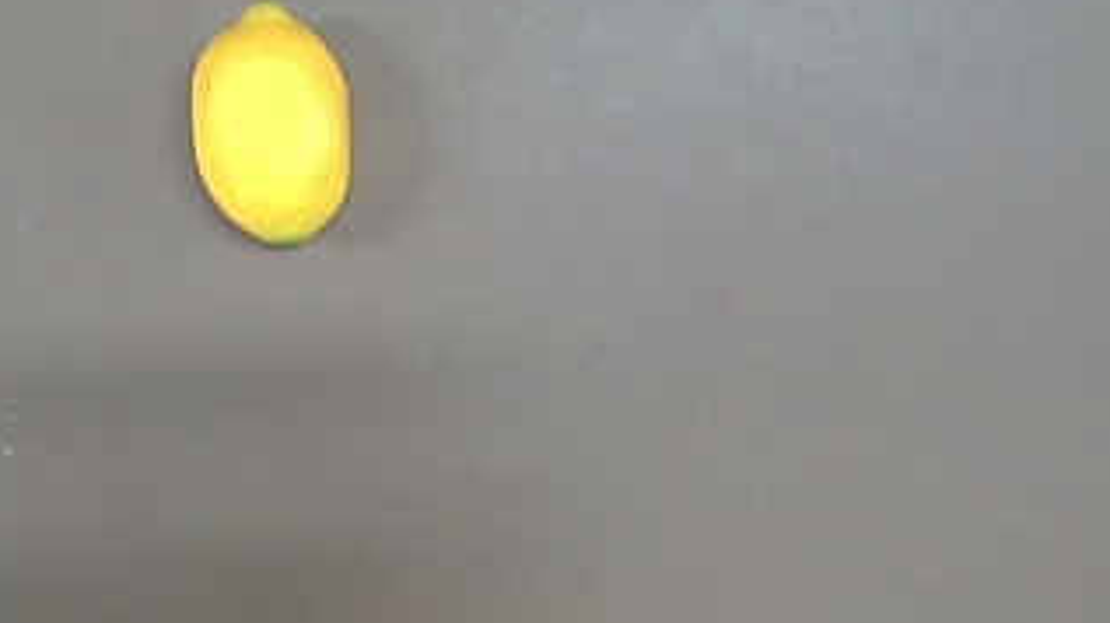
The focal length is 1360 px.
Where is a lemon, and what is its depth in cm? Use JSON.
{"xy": [267, 75], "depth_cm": 50.0}
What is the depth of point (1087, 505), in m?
0.576
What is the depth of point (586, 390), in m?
0.572
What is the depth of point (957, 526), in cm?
57.9
